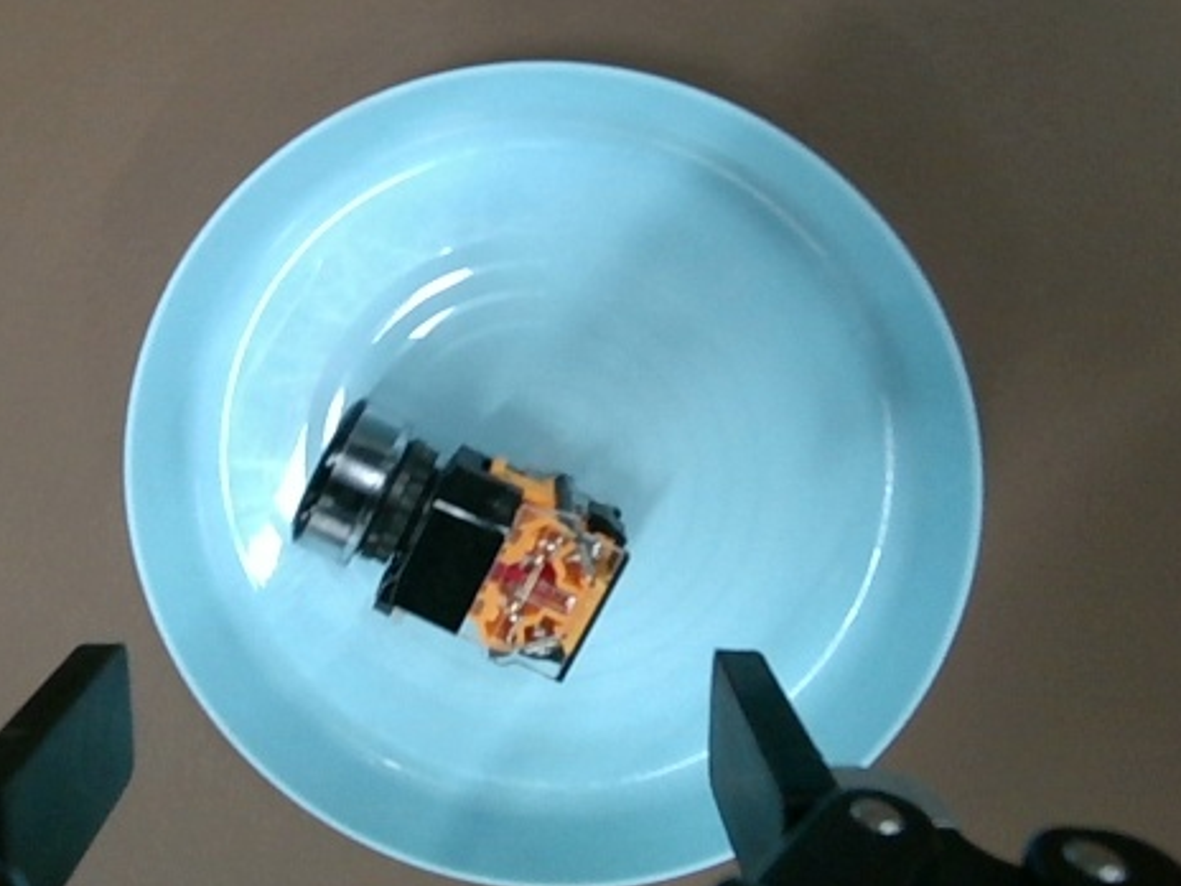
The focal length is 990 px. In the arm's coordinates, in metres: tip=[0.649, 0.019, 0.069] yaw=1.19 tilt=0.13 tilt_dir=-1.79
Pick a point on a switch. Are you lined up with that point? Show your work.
Switch: pixel (461, 551)
Going straight down, the gripper lands at: (456, 609)
Gap right in the image ≈ 0.001 m
Gap up in the image ≈ 0.012 m
Image right, in the arm's axes = (cos(yaw), sin(yaw)) = (cos(1.19), sin(1.19)) = (0.372, 0.928)
Image up, in the arm's axes = (-sin(yaw), cos(yaw)) = (-0.928, 0.372)
Move = gap right × image right + gap up × image up = 0.001 × (0.372, 0.928) + 0.012 × (-0.928, 0.372) = (-0.011, 0.005) m
Goal = tip + move = (0.649, 0.019) + (-0.011, 0.005) = (0.638, 0.024) m
Length of the move = √((-0.011)² + 0.005²) = 0.012 m
Lined up (within 0.02 m)? 0.012 < 0.02, so yes
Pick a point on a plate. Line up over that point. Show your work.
Plate: pixel (808, 294)
Going straight down, the gripper lands at: (456, 609)
Gap right in the image ≈ 0.075 m
Gap up in the image ≈ 0.063 m
Image right, in the arm's axes = (cos(yaw), sin(yaw)) = (cos(1.19), sin(1.19)) = (0.372, 0.928)
Image up, in the arm's axes = (-sin(yaw), cos(yaw)) = (-0.928, 0.372)
Move = gap right × image right + gap up × image up = 0.075 × (0.372, 0.928) + 0.063 × (-0.928, 0.372) = (-0.031, 0.093) m
Goal = tip + move = (0.649, 0.019) + (-0.031, 0.093) = (0.618, 0.112) m
Length of the move = √((-0.031)² + 0.093²) = 0.098 m
Lined up before the move (within 0.02 m)? 0.098 ≥ 0.02, so no
